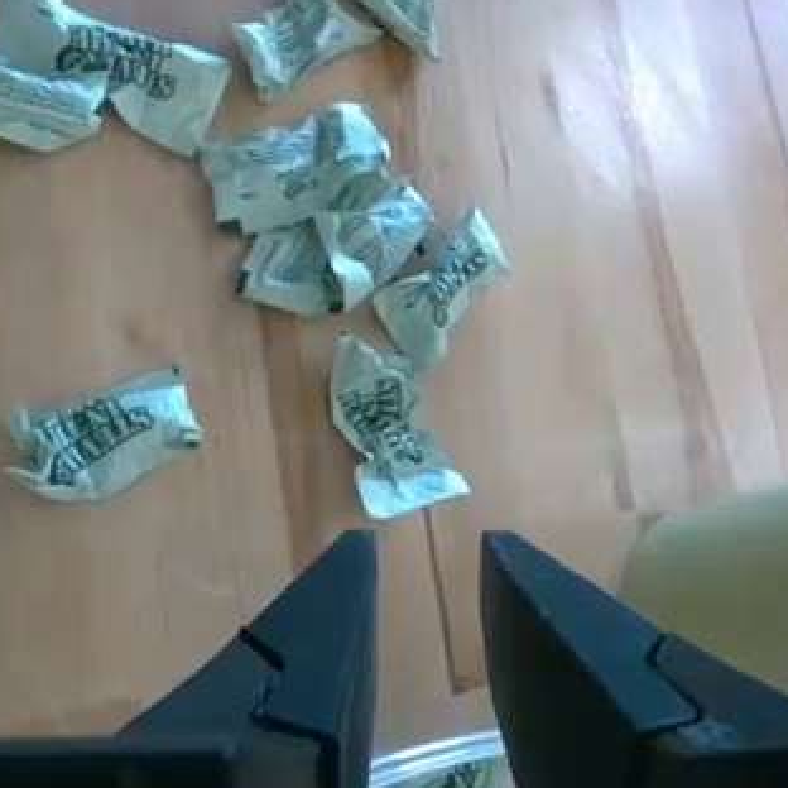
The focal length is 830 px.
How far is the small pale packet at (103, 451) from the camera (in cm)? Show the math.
True span ~ 2.3 cm
Opposite edges: (90, 401), (115, 493)
Span in the image = sqrt((115 - 90)**2 + (493 - 401)**2) = 95 px
Depth = focal length * true span / span in the image = 830 * 2.3 / 95 = 20.1 cm
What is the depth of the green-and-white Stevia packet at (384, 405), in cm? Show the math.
True span ~ 4.8 cm
Opposite edges: (363, 343), (419, 508)
Span in the image = sqrt((419 - 363)**2 + (508 - 343)**2) = 174 px
Depth = focal length * true span / span in the image = 830 * 4.8 / 174 = 22.9 cm
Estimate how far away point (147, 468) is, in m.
0.199
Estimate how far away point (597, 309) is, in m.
0.292
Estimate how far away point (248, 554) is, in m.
0.213
